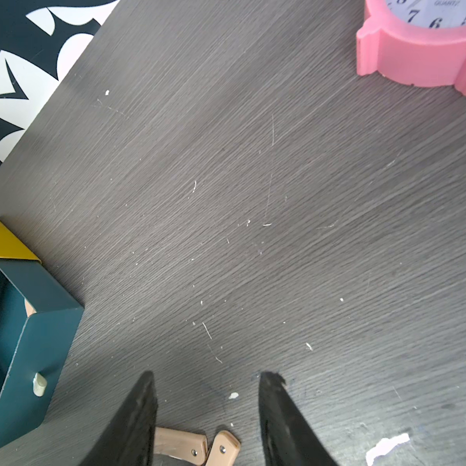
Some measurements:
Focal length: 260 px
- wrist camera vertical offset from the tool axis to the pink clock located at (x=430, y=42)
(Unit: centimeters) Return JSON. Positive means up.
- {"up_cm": 11.4}
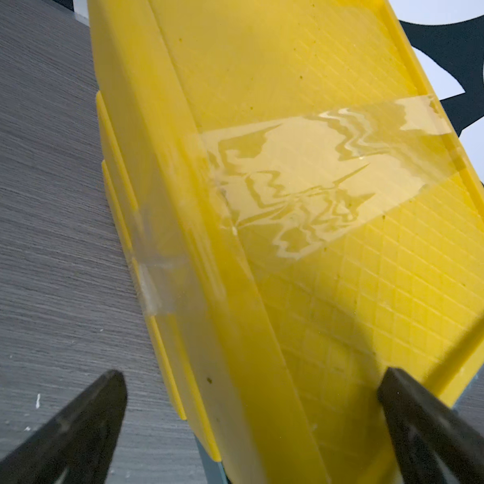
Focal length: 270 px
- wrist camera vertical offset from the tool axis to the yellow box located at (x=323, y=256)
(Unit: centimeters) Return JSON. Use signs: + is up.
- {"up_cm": 3.4}
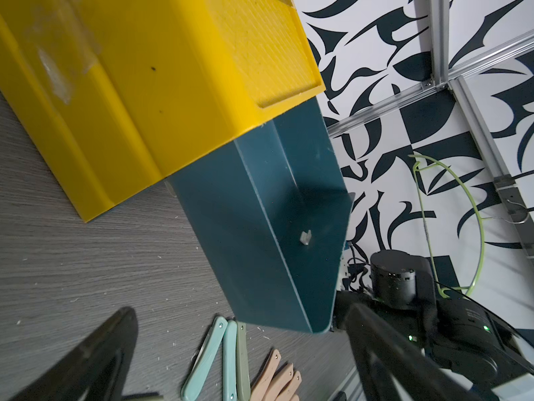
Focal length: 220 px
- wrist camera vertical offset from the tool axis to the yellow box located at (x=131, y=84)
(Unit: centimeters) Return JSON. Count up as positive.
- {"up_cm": 8.2}
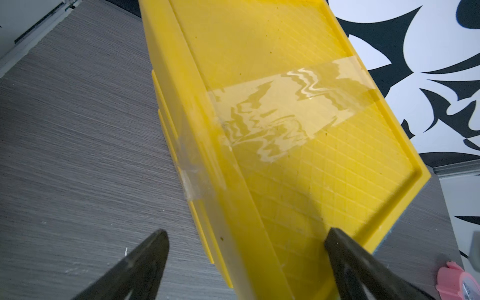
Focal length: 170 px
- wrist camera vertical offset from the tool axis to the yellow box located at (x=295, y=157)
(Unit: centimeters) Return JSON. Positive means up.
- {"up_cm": 3.5}
